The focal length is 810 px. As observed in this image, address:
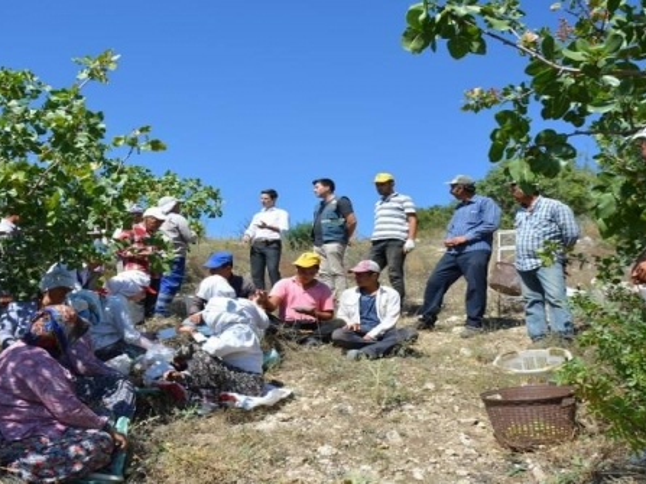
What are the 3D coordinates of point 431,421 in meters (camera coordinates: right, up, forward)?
(0.67, -1.10, 5.03)

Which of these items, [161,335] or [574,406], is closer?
[574,406]

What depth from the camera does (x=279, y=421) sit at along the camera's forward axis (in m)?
5.20

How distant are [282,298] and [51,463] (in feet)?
10.9

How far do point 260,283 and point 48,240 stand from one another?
454 centimetres

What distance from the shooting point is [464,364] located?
6078 mm

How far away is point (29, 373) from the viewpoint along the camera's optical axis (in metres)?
4.00

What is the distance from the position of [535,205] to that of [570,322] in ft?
3.11

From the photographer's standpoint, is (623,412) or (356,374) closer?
(623,412)

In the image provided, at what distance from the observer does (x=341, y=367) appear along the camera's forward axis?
5983mm

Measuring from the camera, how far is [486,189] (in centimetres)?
1896

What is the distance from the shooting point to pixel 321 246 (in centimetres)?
819

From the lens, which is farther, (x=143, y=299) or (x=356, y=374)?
(x=143, y=299)

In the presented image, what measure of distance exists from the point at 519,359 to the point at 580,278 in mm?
5169

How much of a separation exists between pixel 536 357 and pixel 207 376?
7.06ft

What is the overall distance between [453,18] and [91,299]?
3851 mm

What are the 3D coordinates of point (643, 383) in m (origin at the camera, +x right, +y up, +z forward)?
(1.39, -0.62, 3.58)

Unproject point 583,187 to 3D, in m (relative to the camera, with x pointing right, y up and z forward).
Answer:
(0.90, 0.19, 2.84)

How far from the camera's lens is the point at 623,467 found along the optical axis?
12.3ft

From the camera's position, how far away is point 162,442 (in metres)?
4.58

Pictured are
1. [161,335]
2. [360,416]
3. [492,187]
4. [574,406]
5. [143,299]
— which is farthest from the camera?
[492,187]

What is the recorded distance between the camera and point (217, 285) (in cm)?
630

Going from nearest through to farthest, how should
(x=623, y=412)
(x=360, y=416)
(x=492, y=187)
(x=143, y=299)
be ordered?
(x=623, y=412) → (x=360, y=416) → (x=143, y=299) → (x=492, y=187)
